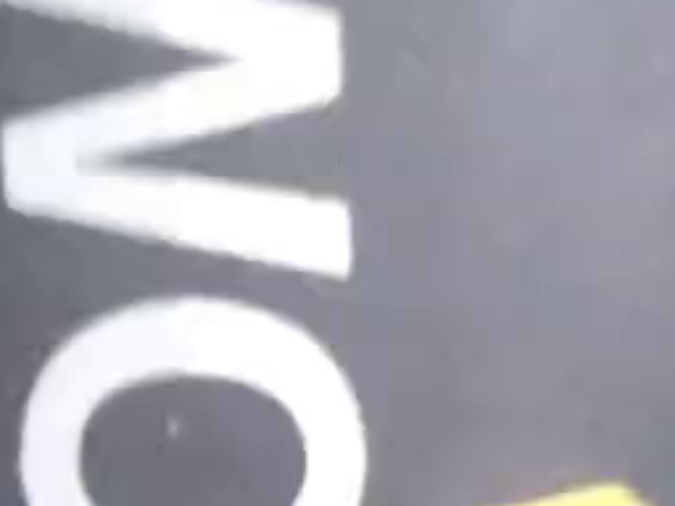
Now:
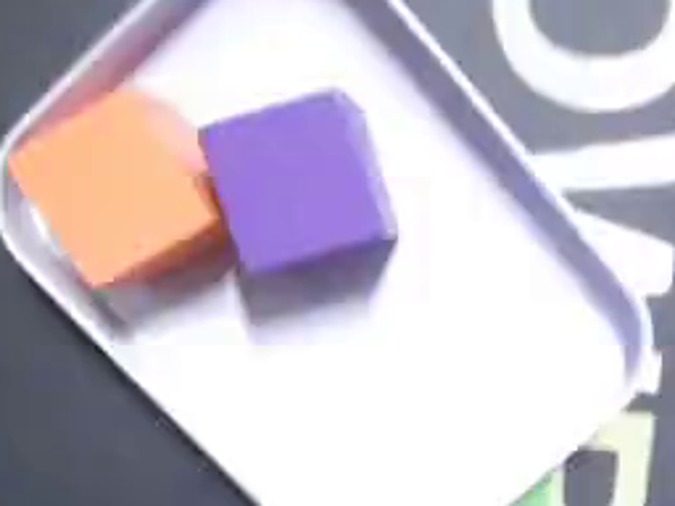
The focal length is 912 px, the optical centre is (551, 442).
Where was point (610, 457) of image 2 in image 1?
out of view
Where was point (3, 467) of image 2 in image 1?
out of view
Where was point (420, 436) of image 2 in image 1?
out of view
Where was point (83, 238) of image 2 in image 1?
out of view
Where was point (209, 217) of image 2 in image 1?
out of view
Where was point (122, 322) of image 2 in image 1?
out of view
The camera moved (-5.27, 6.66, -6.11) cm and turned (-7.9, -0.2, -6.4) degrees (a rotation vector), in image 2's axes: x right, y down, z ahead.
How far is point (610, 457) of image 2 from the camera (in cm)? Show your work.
In image 1: out of view, so can't triangulate
Estimated depth: about 19.7 cm
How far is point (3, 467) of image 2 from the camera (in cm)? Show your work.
In image 1: out of view, so can't triangulate
Estimated depth: about 18.9 cm
